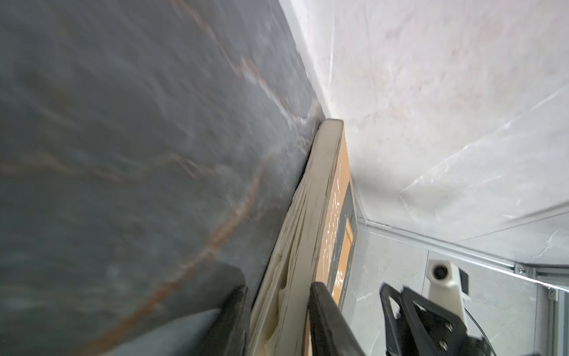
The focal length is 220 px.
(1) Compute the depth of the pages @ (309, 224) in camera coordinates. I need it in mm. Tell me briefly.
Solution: That's 111 mm.
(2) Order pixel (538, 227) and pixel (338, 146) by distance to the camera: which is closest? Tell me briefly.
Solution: That would be pixel (338, 146).
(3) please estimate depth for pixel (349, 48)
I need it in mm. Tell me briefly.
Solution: About 140 mm from the camera.
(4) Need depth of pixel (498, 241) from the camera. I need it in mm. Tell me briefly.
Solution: Looks like 495 mm.
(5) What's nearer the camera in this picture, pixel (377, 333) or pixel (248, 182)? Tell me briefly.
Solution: I'd say pixel (248, 182).
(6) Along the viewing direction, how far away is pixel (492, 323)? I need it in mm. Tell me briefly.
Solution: The depth is 644 mm.
